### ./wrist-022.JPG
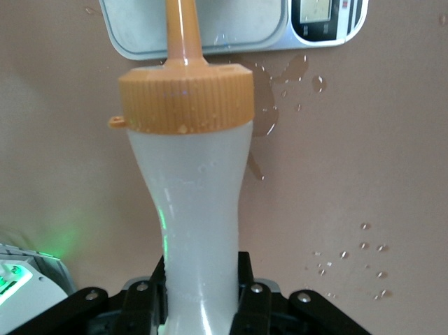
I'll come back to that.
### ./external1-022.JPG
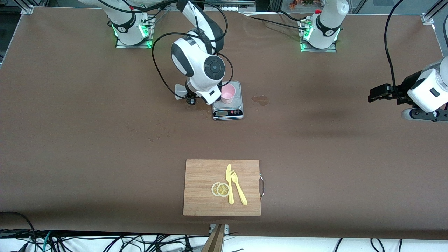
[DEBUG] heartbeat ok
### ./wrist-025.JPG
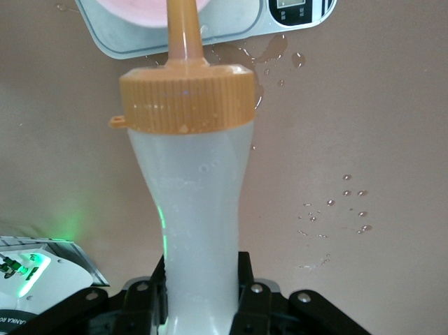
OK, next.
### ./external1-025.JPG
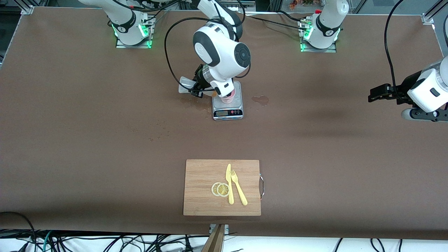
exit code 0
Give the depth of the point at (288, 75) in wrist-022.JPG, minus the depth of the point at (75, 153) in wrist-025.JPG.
-12.8 cm
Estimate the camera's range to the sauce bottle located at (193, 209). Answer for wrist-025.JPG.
roughly 10.8 cm
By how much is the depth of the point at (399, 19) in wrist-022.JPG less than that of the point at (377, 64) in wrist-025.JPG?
4.9 cm
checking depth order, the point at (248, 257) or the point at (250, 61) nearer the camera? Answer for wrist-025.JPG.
the point at (248, 257)
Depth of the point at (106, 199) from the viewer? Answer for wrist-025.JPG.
roughly 42.9 cm
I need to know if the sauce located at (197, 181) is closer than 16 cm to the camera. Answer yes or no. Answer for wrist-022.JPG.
yes
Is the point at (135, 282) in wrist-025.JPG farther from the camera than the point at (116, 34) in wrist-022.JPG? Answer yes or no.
no
